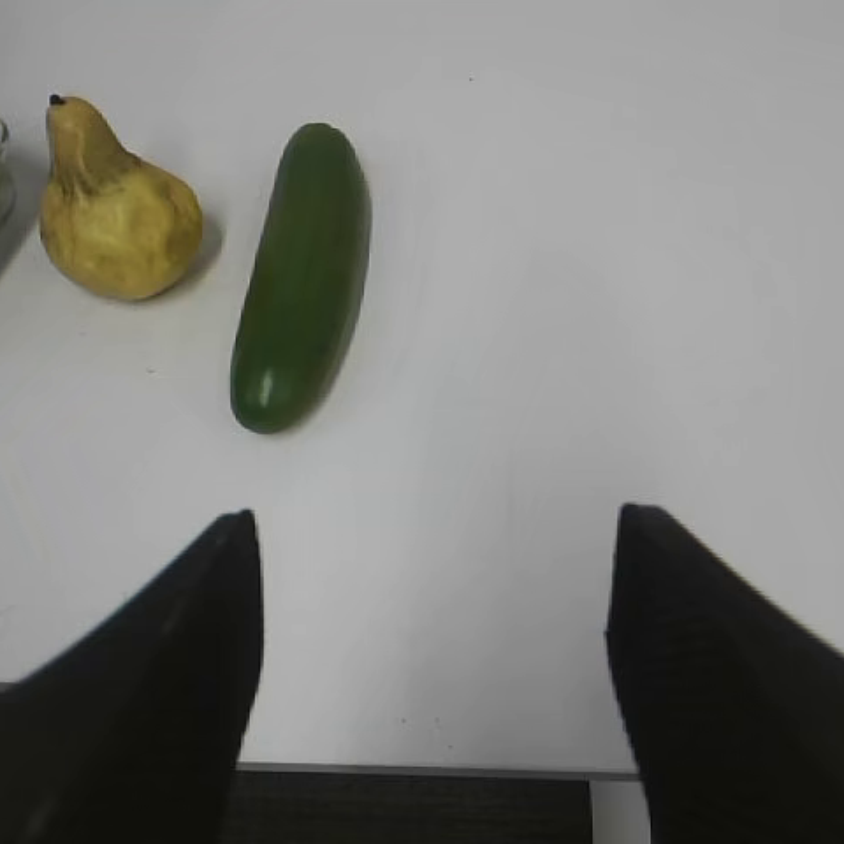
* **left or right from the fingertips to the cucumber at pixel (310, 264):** left
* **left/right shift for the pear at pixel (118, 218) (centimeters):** left by 13.5
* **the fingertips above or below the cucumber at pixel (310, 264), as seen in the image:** below
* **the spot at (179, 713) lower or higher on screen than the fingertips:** lower
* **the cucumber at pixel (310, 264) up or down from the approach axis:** down
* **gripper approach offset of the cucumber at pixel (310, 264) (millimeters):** 280
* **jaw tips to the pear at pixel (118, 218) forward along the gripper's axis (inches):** 11.1
